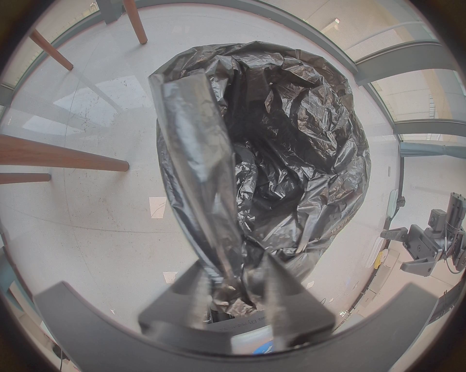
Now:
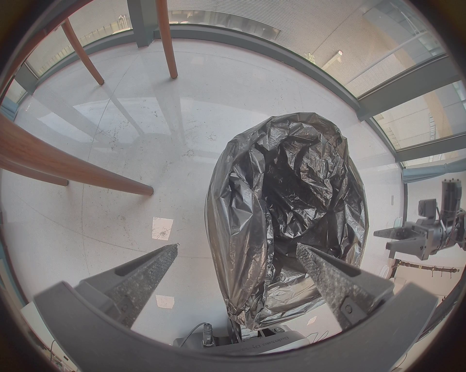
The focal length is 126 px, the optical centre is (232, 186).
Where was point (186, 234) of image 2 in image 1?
[170, 207]
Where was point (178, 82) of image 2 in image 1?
[148, 47]
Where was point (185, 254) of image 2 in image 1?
[171, 229]
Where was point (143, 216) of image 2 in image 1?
[123, 194]
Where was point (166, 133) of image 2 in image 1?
[137, 101]
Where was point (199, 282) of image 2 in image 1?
[190, 256]
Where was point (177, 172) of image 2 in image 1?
[151, 141]
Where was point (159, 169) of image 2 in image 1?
[133, 141]
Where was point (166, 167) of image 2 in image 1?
[140, 137]
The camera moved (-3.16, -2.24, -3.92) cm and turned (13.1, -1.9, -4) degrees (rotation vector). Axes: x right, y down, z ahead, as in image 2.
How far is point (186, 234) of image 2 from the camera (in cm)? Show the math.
Match in image 1: (170, 207)
Lens distortion: too large to triangulate
Estimated depth: about 34.3 cm
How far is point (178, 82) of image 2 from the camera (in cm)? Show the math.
Match in image 1: (148, 47)
Lens distortion: too large to triangulate
Estimated depth: about 37.2 cm
